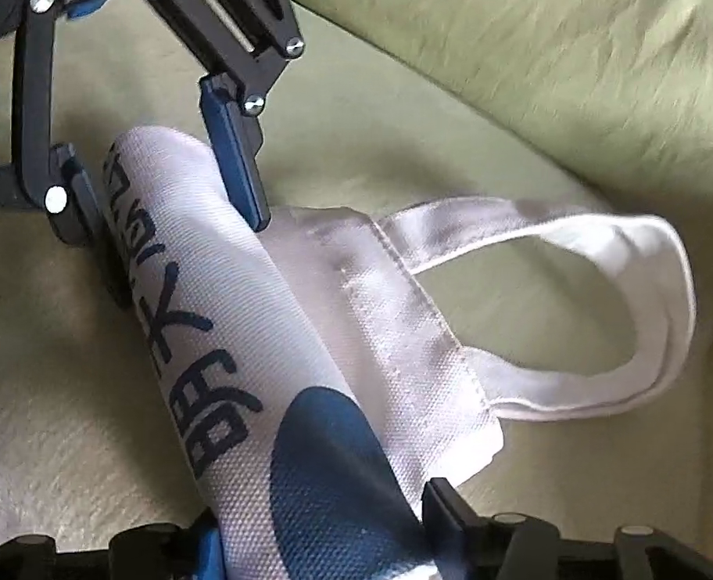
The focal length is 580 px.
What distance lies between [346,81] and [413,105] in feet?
0.216

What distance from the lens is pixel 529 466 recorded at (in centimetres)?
23.6

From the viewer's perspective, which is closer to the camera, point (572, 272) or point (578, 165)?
point (572, 272)

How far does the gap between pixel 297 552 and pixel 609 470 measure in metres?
0.219

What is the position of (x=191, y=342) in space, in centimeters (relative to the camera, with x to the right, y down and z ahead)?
(-4.1, 1.3, 14.1)

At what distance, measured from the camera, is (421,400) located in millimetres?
183

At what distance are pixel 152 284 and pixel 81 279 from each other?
62 millimetres

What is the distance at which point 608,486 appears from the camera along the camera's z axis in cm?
26.0

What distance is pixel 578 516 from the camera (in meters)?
0.233

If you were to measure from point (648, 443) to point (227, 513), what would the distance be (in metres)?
0.285

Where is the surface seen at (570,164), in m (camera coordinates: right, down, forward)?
(0.233, -0.141, 0.599)

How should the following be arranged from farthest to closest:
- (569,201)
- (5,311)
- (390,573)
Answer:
(569,201) > (5,311) > (390,573)

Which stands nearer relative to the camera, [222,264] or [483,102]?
[222,264]

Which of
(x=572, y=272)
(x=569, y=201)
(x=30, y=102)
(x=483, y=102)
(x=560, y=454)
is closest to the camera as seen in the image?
(x=30, y=102)

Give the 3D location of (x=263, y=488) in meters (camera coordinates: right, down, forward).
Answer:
(-0.019, 0.041, 0.114)

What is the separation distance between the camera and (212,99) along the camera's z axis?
0.629 ft

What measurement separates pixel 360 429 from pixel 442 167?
0.305 metres

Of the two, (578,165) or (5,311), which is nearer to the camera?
(5,311)

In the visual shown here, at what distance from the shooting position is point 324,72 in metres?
0.460

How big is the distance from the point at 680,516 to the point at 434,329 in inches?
8.27

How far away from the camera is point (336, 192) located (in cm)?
30.7

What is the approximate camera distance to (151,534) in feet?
0.304

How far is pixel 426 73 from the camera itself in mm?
628
